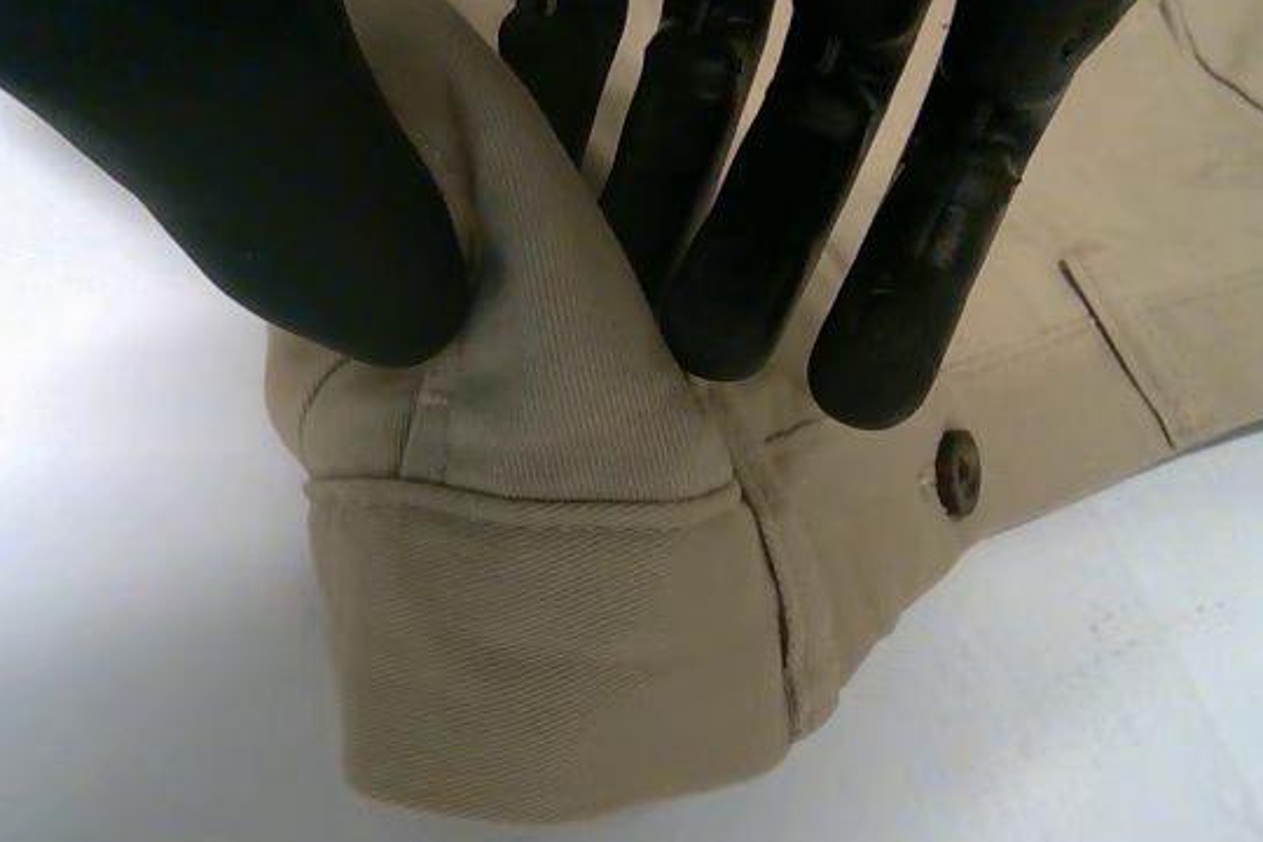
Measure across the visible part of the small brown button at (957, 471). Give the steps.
Actual size ≈ 2.1 cm
Opposite edges: (957, 429), (957, 520)
Apparent size = 520 − 429 = 91 px
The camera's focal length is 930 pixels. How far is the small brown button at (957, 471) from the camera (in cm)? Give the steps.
Depth = focal length × actual size / apparent size = 930 × 2.1 / 91 = 21.5 cm
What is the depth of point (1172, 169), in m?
0.287
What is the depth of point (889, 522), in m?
0.189
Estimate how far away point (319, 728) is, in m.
0.150
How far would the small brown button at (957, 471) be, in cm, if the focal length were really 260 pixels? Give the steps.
Depth = focal length × actual size / apparent size = 260 × 2.1 / 91 = 6.0 cm
